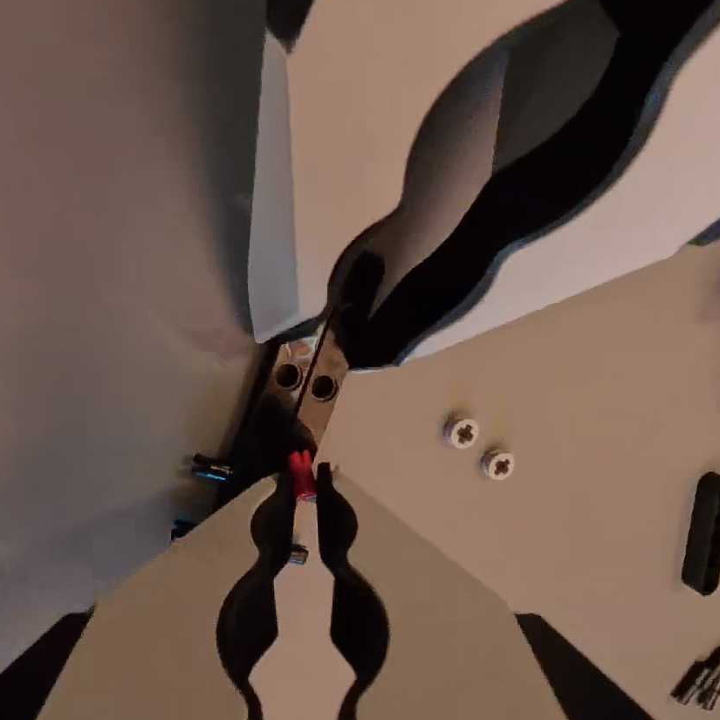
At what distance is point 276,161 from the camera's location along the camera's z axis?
0.107 m

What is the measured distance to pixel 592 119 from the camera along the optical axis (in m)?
0.114

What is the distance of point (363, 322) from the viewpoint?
151 millimetres

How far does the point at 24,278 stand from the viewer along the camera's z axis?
132 millimetres

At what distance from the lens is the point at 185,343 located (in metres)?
0.146

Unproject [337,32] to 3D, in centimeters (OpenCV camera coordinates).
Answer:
(-0.3, -3.4, 9.1)

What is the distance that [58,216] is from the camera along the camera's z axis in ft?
0.435

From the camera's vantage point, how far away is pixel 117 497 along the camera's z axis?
147 millimetres

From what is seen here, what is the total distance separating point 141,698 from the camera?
2.83 inches

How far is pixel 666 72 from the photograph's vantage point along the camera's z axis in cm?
9.7
